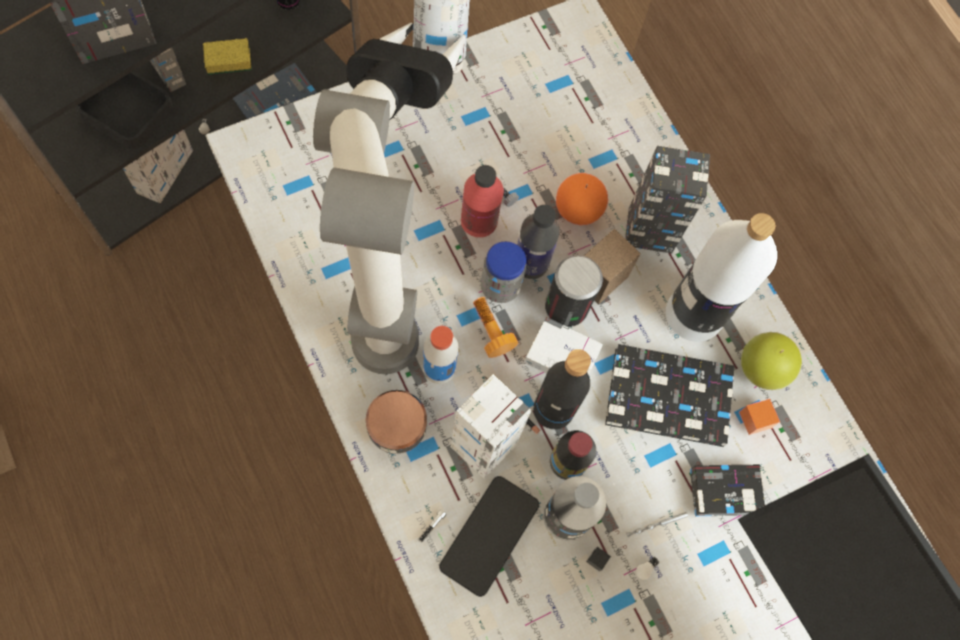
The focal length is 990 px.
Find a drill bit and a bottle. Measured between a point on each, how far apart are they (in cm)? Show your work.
Drill bit: pixel (659, 523), depth ~ 136.7 cm
Bottle: pixel (481, 202), depth ~ 140.2 cm
Offset across the image ~ 51.2 cm
Depth offset = 140.2 - 136.7 = 3.5 cm
Straight-line distance = sqrt(offset across the image**2 + depth offset**2) = sqrt(51.2**2 + 3.5**2) = 51.3 cm
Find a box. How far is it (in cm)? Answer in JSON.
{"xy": [488, 426], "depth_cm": 120.1}
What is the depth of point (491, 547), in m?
1.339
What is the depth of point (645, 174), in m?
1.417
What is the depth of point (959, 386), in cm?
143.6
